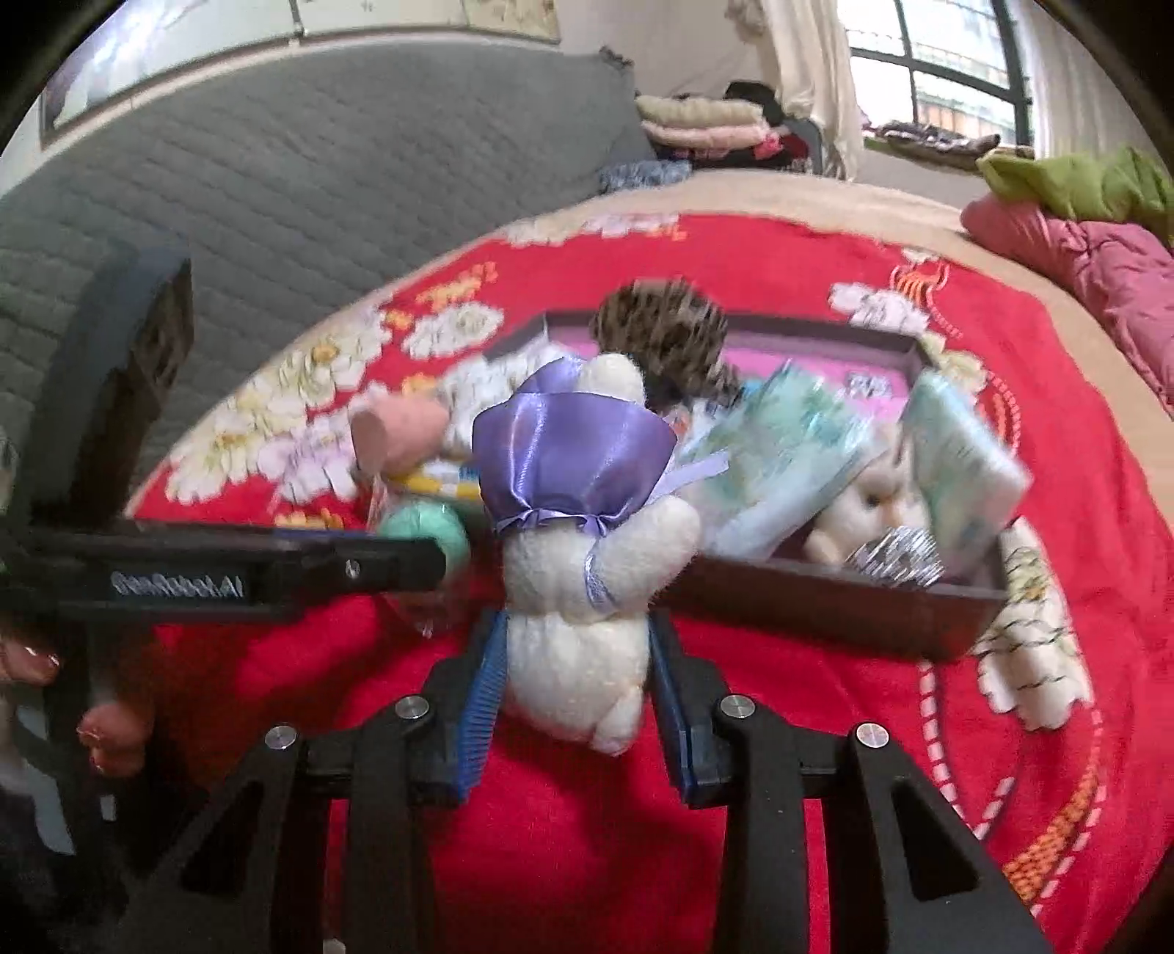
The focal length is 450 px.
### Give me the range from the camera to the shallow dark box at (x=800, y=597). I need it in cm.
13.4 centimeters

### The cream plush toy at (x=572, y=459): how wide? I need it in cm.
4.8 centimeters

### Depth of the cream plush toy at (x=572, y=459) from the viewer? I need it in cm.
10.5 centimeters

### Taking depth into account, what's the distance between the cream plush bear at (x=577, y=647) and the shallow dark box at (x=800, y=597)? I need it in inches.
3.1 inches

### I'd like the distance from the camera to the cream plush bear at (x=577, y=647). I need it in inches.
4.1 inches

